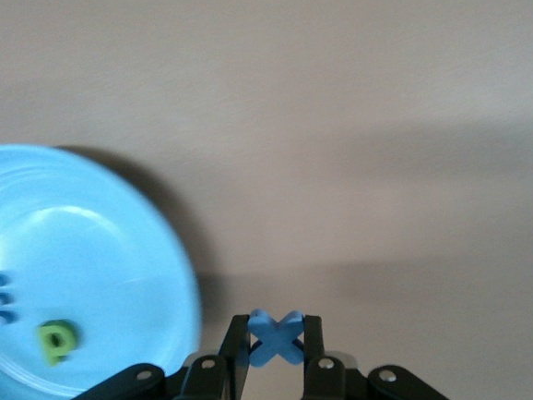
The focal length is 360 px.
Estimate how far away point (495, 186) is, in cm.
21.4
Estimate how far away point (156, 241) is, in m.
0.23
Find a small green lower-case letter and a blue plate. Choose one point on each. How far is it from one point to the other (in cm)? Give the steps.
Small green lower-case letter: at (58, 337), depth ≈ 25.0 cm
Blue plate: at (93, 260), depth ≈ 23.8 cm
Difference across the image ≈ 6.4 cm
Depth difference = 25.0 − 23.8 = 1.2 cm
Straight-line distance = √(difference across the image² + depth difference²) = √(6.4² + 1.2²) = 6.5 cm
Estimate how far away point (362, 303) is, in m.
0.24
